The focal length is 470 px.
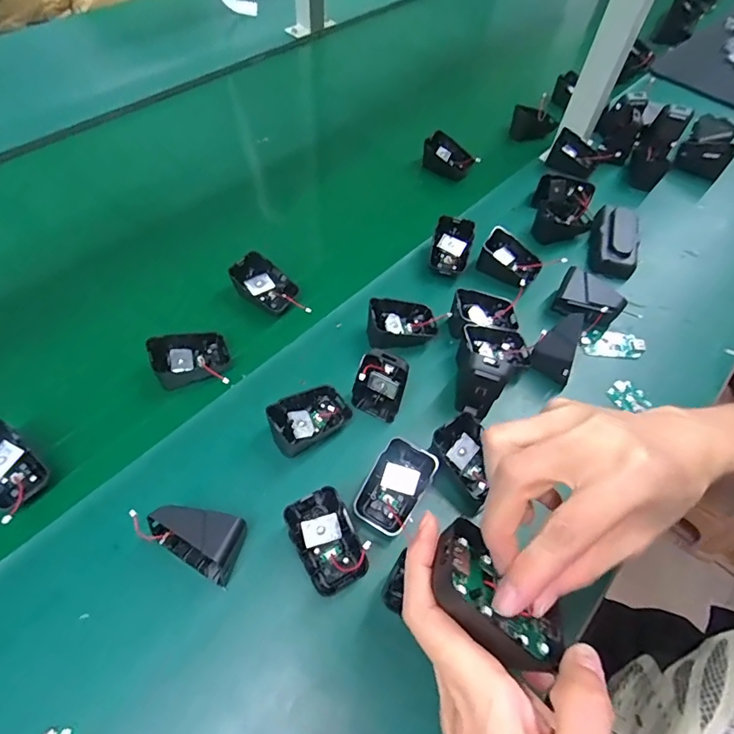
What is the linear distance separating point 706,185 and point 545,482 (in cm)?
70.1

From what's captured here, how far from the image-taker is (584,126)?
71.0 cm

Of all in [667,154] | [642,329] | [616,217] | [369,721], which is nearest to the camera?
[369,721]

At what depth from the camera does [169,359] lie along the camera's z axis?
0.44m

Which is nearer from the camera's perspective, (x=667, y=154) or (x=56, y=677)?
(x=56, y=677)

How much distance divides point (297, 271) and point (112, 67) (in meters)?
0.60

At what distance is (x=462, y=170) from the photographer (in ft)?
2.14

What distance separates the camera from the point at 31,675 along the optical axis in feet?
1.05

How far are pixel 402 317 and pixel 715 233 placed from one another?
0.47 meters

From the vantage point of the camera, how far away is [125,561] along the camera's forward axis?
35.9 cm

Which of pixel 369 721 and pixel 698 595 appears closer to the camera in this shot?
pixel 369 721

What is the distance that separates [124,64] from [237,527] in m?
1.01

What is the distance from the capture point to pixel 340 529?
360 millimetres

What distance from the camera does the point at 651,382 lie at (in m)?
0.47

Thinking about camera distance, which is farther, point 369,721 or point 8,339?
point 8,339

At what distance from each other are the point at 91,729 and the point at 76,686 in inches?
1.14

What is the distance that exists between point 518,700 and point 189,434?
330mm

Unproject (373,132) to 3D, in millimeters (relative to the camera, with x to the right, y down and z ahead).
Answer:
(16, -559, 1117)

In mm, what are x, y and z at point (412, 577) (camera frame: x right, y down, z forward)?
(20, 93, 207)

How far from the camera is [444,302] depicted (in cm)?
52.4

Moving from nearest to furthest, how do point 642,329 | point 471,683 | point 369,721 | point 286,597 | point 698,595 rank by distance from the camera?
point 471,683 → point 369,721 → point 286,597 → point 642,329 → point 698,595

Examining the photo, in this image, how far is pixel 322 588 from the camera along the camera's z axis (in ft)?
1.11

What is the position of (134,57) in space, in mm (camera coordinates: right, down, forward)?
(-471, -627, 949)
